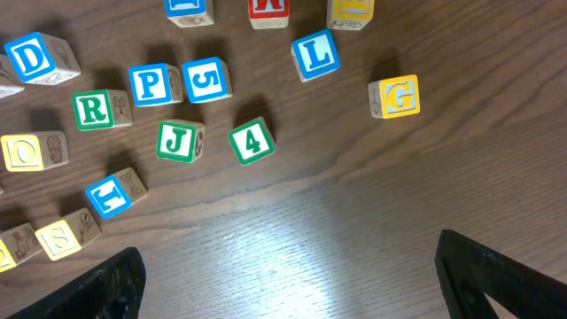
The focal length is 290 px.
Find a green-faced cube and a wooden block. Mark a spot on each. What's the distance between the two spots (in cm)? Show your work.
Green-faced cube: pixel (182, 133), depth ≈ 22.8 cm
Wooden block: pixel (392, 92), depth ≈ 22.2 cm
Difference in the image plane ≈ 16.8 cm
Depth difference = 22.8 − 22.2 = 0.6 cm
Distance = √(difference in the image plane² + depth difference²) = √(16.8² + 0.6²) = 16.8 cm
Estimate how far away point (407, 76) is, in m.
0.220
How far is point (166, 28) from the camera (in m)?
0.243
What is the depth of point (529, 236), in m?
0.277
